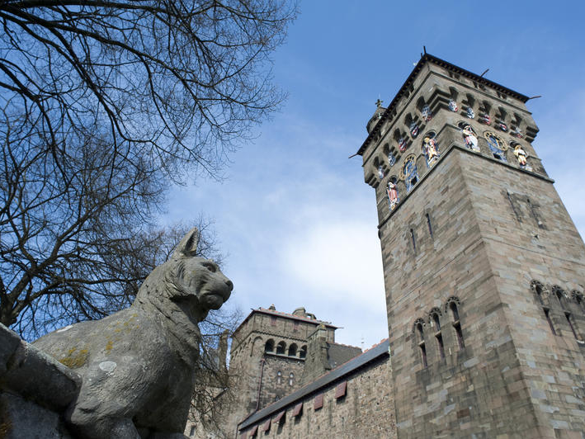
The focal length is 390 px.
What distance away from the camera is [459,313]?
11.3 meters

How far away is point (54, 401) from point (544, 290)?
1209cm

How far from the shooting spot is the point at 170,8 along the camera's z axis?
4.42 meters

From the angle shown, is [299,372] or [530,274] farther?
[299,372]

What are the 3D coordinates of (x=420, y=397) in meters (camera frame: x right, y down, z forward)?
(3.85, 5.37, 12.02)

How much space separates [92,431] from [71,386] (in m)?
0.26

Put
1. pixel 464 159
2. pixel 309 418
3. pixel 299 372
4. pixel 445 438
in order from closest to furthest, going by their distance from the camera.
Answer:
pixel 445 438 < pixel 464 159 < pixel 309 418 < pixel 299 372

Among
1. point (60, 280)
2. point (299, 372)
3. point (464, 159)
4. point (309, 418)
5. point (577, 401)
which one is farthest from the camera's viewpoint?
point (299, 372)

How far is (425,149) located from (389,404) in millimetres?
10969

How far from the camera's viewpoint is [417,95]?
1721cm

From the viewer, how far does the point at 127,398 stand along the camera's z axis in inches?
82.2

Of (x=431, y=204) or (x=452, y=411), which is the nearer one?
(x=452, y=411)

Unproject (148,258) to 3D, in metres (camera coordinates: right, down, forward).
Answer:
(-3.45, 0.94, 9.36)

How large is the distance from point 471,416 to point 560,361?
8.13ft

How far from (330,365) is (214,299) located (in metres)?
36.2

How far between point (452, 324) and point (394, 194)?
24.4 feet

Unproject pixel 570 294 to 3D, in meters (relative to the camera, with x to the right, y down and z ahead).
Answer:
(7.76, 2.09, 11.23)

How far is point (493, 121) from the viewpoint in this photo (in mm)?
16668

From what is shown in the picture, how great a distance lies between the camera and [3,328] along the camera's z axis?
1.56 m

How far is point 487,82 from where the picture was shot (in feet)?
59.9

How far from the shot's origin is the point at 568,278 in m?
11.6

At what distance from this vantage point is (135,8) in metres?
4.28
